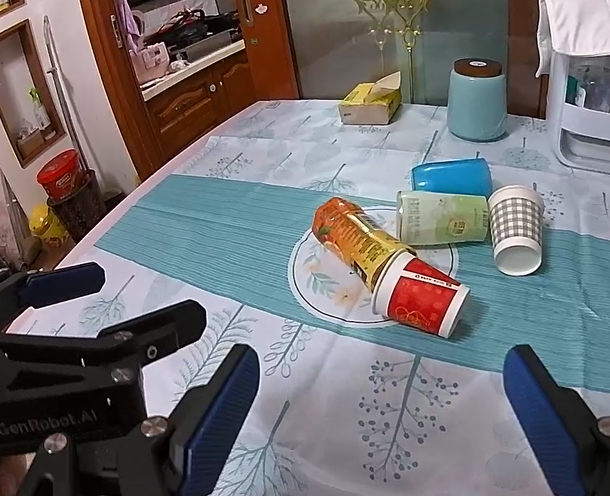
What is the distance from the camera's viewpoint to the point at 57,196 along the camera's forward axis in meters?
1.299

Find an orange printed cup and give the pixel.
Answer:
(356,239)

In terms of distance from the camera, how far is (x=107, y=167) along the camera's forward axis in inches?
65.54

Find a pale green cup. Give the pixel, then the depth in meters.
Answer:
[442,217], 0.406 meters

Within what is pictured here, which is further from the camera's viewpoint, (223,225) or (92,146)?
(92,146)

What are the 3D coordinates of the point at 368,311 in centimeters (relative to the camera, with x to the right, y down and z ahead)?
(6.7, 6.8, 39.7)

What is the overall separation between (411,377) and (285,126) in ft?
2.113

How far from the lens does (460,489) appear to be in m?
0.237

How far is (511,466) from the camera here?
23.6 centimetres

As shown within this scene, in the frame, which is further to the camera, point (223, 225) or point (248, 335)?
point (223, 225)

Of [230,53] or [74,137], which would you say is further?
[230,53]

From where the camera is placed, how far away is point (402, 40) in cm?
74.3

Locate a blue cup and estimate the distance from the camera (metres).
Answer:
(452,177), 0.456 metres

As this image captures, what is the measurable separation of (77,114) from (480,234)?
1.841 m

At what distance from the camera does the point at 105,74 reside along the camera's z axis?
1242 millimetres

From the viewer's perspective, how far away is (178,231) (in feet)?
1.938

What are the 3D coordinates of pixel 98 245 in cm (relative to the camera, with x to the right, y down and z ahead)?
(-38.2, -0.3, 62.4)

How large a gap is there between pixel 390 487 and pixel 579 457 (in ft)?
0.796

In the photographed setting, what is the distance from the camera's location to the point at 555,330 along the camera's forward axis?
1.034ft

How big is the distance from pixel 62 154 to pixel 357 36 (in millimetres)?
1299

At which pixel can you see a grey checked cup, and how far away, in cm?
(514,226), 36.0 cm

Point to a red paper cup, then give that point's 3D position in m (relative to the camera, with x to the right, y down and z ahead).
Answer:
[422, 299], at (0.104, 0.046, 0.327)
